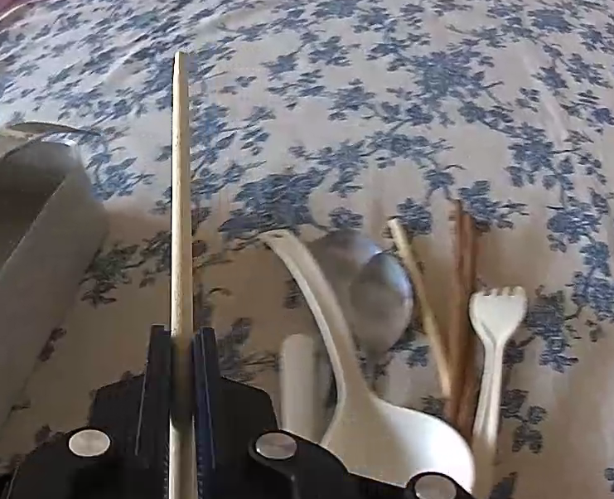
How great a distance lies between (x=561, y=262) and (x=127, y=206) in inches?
10.04

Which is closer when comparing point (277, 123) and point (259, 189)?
point (259, 189)

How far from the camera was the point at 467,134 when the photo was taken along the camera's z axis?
1.069 ft

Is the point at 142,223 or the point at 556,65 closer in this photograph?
the point at 142,223

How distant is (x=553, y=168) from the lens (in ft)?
0.971

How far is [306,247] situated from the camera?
0.253 m

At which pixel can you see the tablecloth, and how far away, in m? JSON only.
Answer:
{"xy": [557, 157], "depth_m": 0.303}

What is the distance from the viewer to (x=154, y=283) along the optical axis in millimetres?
257

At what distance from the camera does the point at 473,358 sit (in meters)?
0.210

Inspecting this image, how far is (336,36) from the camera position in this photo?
44.5cm

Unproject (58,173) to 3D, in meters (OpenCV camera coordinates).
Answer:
(-0.150, -0.046, 0.281)

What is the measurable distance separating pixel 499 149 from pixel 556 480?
207 millimetres

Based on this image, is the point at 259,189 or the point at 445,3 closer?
the point at 259,189

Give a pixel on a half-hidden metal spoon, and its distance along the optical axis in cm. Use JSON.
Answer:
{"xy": [379, 289], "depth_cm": 24.0}

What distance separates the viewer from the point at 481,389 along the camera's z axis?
194 millimetres

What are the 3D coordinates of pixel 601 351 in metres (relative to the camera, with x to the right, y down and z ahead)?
(0.142, 0.048, 0.209)

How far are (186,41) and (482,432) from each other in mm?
441

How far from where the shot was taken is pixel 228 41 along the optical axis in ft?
1.503

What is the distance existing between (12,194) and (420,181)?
10.44 inches
